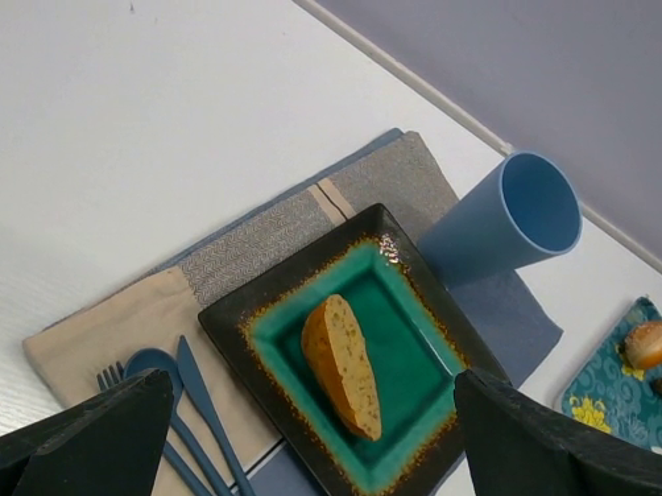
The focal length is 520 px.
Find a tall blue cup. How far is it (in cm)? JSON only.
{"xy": [501, 224], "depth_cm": 37.9}
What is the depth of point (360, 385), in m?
0.362
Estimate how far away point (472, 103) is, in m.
0.607
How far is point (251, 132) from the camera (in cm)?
43.5
